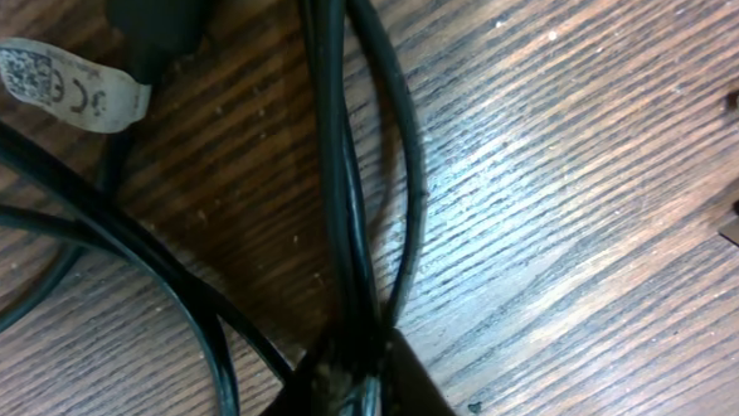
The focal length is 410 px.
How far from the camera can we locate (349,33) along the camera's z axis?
0.065m

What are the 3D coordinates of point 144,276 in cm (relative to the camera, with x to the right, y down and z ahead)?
(-4.5, 1.4, 8.1)

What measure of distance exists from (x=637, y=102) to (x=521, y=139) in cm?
2.4

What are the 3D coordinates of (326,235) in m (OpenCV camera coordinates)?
(-0.008, 0.005, 0.079)

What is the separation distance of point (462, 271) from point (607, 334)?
0.051 meters

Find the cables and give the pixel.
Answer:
[343, 163]

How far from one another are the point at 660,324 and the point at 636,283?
2.0 cm

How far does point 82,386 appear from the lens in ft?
0.304

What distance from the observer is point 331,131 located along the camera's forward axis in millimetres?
69

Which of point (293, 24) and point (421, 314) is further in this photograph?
point (421, 314)

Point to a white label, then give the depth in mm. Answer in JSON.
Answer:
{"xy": [66, 85], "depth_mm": 60}

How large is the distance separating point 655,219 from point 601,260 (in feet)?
0.049

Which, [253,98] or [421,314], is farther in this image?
[421,314]

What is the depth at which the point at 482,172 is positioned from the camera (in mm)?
81

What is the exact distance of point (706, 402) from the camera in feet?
0.445

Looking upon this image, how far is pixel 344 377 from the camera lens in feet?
0.289

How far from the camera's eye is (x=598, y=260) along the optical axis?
98mm

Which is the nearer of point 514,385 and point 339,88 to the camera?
point 339,88

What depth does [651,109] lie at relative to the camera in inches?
3.15
